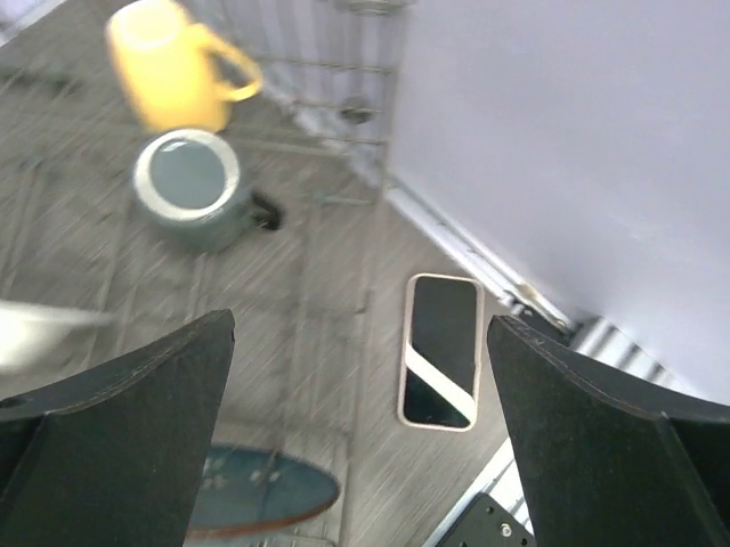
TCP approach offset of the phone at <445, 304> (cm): 19
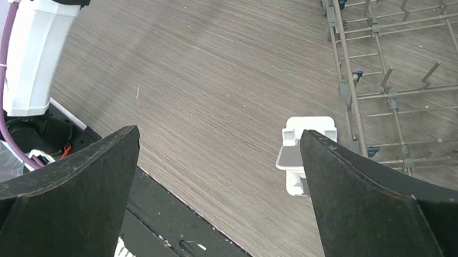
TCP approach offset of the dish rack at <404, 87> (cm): 20
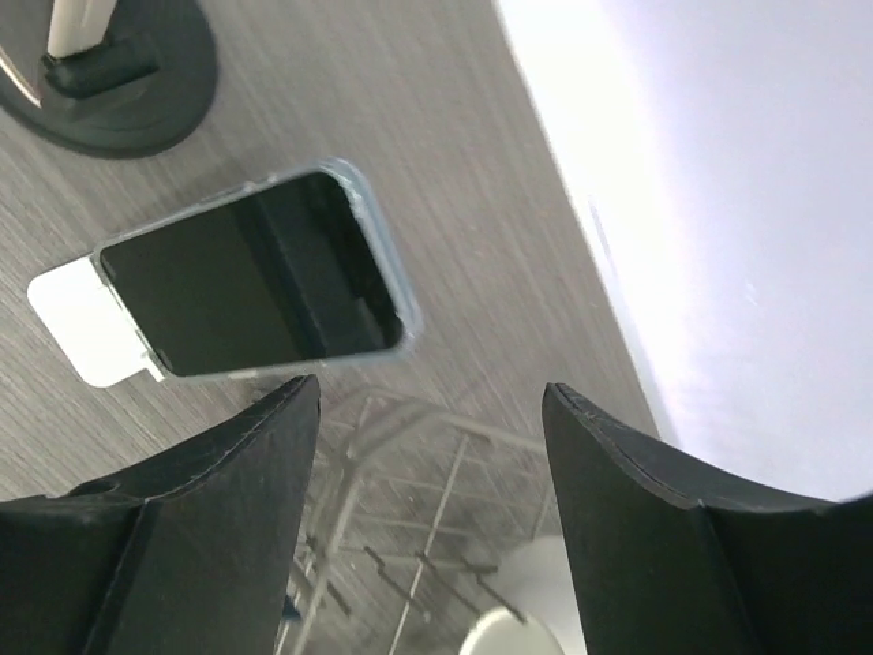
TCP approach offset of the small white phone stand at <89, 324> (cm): 10
